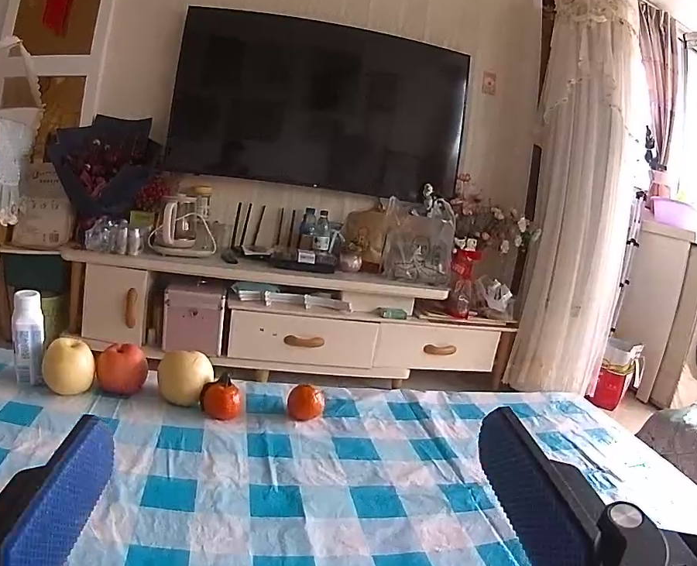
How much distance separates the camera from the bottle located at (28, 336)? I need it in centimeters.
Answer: 54.5 cm.
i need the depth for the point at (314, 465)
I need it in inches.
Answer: 21.1 in.
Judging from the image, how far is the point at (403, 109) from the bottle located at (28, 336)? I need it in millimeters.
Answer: 1709 mm.
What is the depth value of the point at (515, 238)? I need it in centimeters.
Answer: 189.4 cm.
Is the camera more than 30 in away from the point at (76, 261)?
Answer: Yes.
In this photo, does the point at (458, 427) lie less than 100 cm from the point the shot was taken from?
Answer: Yes.
